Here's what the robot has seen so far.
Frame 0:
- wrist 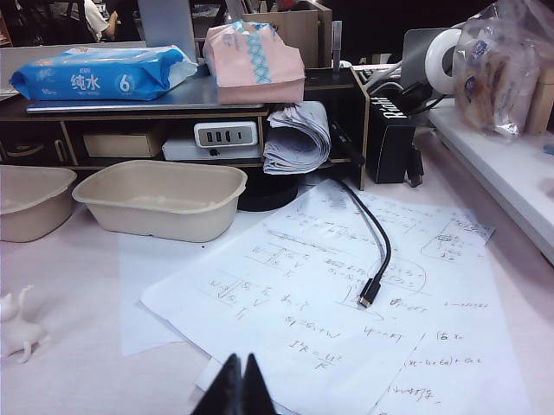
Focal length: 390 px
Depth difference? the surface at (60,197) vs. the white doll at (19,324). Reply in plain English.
Taking the white doll at (19,324) as the reference, the surface at (60,197) is farther away by 15.7 cm.
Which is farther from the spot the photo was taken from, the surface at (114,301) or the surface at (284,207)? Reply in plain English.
Of the two, the surface at (114,301) and the surface at (284,207), the farther is the surface at (284,207).
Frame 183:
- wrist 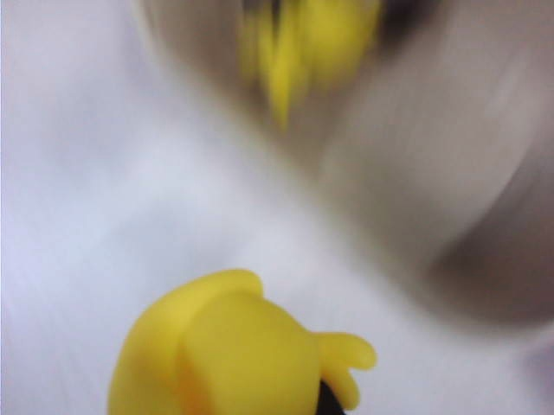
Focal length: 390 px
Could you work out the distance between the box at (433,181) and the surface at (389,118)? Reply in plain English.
Going straight from the box at (433,181) to the surface at (389,118) covers 3.2 cm.
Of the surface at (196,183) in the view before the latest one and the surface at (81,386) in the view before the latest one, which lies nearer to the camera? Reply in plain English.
Between the surface at (196,183) in the view before the latest one and the surface at (81,386) in the view before the latest one, the one closer to the camera is the surface at (81,386) in the view before the latest one.
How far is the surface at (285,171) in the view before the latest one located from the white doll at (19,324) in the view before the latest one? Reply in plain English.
From the surface at (285,171) in the view before the latest one to the white doll at (19,324) in the view before the latest one it is 29.3 cm.
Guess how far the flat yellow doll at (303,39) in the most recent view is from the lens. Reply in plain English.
Judging by eye, the flat yellow doll at (303,39) in the most recent view is 14.3 cm from the camera.
